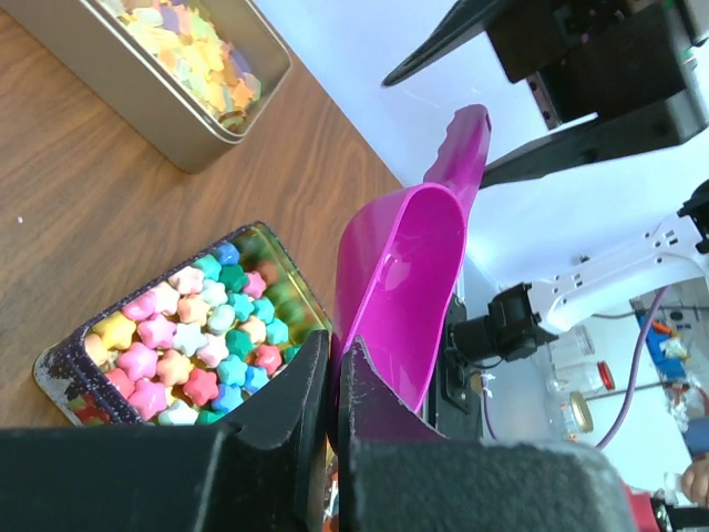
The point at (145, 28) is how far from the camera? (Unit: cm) 36.7 cm
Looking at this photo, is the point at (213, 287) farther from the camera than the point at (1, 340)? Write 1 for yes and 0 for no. 1
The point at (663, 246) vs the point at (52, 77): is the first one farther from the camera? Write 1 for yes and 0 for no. 1
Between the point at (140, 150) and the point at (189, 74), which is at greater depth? the point at (189, 74)
